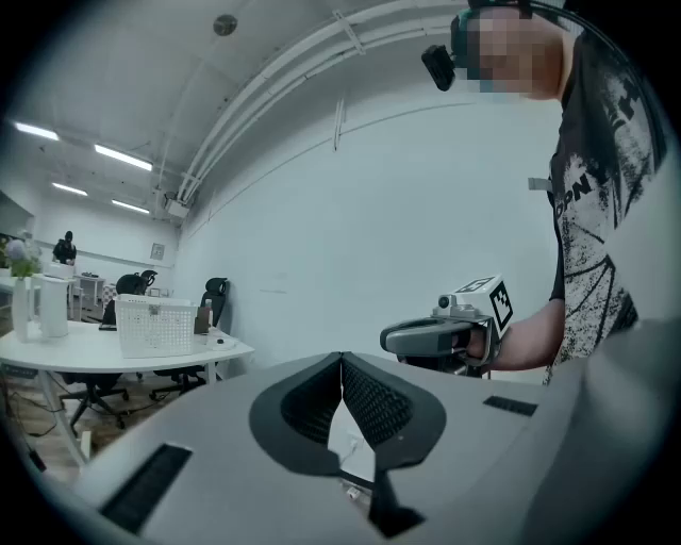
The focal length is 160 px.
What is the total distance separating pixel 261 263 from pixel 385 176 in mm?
1010

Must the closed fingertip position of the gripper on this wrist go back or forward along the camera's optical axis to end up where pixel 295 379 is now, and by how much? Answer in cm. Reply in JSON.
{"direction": "back", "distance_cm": 3.8}

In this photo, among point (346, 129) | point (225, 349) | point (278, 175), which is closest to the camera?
point (225, 349)

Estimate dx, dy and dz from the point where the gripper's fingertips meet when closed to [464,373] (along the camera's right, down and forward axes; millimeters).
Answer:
(152, 75, 48)

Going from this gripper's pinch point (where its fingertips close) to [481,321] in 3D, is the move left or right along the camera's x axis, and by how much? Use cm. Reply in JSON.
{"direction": "right", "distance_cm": 16.1}

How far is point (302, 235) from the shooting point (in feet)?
3.11

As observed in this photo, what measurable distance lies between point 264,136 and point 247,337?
95.17 inches

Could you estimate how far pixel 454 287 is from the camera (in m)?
0.53

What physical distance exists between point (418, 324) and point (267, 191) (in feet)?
5.02

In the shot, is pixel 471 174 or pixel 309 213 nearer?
pixel 471 174

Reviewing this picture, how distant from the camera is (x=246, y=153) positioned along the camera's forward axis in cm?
184.5

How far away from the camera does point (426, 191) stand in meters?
0.62

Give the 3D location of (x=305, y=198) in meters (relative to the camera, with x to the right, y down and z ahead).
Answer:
(-0.228, -0.500, 0.989)

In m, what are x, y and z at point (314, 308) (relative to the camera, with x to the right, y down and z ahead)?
(-0.138, 0.179, 0.832)

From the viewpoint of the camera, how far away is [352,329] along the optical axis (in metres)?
0.71

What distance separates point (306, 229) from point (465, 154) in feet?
3.06

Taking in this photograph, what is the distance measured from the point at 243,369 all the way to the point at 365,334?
1166 millimetres

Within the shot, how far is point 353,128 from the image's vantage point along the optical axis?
0.89 meters

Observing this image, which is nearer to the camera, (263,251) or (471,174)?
(471,174)

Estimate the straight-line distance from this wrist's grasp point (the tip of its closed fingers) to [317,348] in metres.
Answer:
0.77

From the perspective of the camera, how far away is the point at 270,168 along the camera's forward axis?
1.32m

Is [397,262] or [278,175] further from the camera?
[278,175]

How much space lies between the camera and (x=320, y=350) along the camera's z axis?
0.78 metres

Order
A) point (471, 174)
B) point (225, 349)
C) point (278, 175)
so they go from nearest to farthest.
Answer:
point (471, 174), point (225, 349), point (278, 175)

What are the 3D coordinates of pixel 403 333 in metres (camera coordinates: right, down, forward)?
(0.068, 0.064, 0.161)

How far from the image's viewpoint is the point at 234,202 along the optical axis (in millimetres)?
1635

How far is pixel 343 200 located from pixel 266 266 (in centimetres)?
69.7
